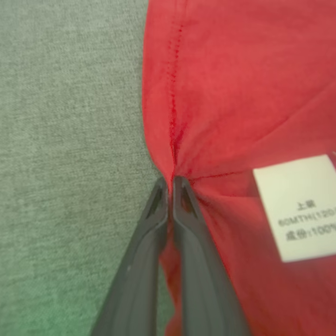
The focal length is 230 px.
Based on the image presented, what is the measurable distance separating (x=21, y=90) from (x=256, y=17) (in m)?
0.12

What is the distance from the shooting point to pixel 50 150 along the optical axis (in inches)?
3.85

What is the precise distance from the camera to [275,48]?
113 mm

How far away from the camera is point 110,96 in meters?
0.11

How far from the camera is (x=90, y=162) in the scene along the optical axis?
9.7 cm

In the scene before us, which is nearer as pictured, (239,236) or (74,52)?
(239,236)

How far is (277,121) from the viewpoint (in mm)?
101

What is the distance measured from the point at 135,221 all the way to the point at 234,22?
0.361 ft

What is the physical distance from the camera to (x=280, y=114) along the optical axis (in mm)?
102

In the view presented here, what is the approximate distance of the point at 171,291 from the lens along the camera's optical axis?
8.5 centimetres

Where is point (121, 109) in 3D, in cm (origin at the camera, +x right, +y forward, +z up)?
(-2.1, 10.5, 2.7)

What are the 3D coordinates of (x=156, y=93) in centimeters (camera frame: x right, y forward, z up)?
(-0.5, 10.5, 3.4)

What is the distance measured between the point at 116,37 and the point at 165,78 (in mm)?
37

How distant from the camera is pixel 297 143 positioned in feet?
0.31

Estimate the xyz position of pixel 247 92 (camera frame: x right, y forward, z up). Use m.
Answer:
(0.036, 0.106, 0.035)

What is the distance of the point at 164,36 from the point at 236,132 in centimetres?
6.1

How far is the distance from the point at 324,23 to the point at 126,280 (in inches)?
5.97

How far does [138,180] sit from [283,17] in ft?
0.37

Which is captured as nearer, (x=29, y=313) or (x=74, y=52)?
(x=29, y=313)

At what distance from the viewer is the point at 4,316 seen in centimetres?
8.0

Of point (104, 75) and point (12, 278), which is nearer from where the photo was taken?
point (12, 278)
